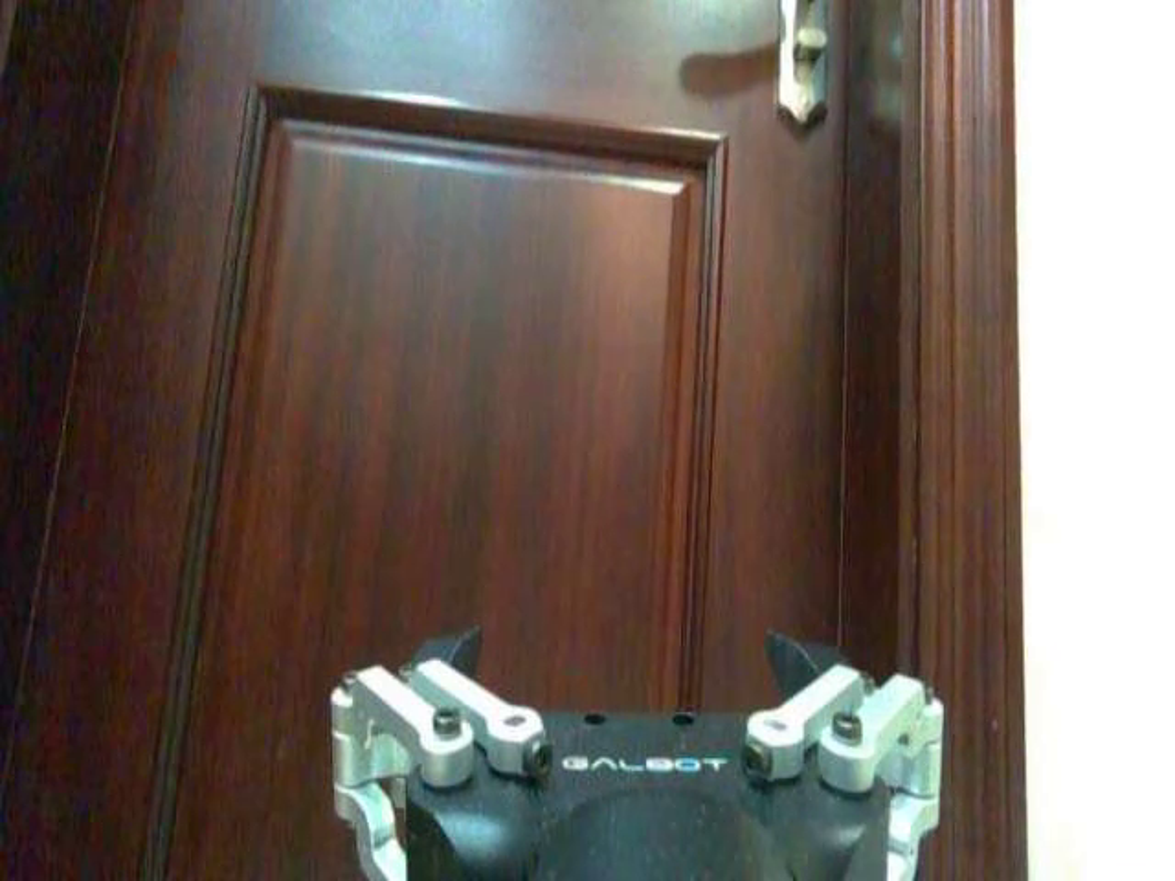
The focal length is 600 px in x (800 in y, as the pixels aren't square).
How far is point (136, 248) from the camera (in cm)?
51.9
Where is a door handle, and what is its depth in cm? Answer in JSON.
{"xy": [801, 92], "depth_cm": 55.7}
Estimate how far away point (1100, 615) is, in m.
0.416
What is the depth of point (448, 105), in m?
0.553
